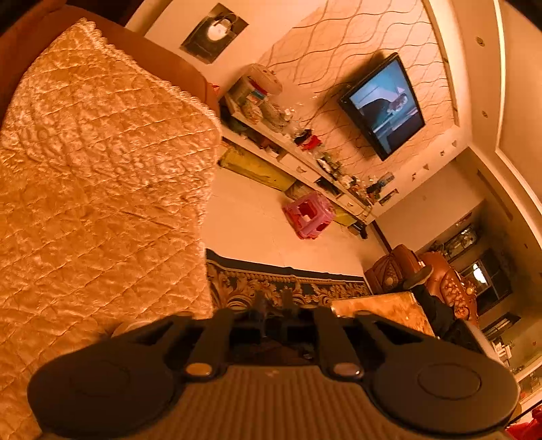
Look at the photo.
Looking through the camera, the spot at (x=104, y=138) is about 0.37 m away.
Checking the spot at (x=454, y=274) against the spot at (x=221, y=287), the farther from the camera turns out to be the spot at (x=454, y=274).
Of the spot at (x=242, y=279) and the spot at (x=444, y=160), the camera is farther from the spot at (x=444, y=160).
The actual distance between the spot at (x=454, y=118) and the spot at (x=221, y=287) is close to 3.36 m.
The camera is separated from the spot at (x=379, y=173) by 2.84 m.
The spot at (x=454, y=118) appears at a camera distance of 2.35 m.
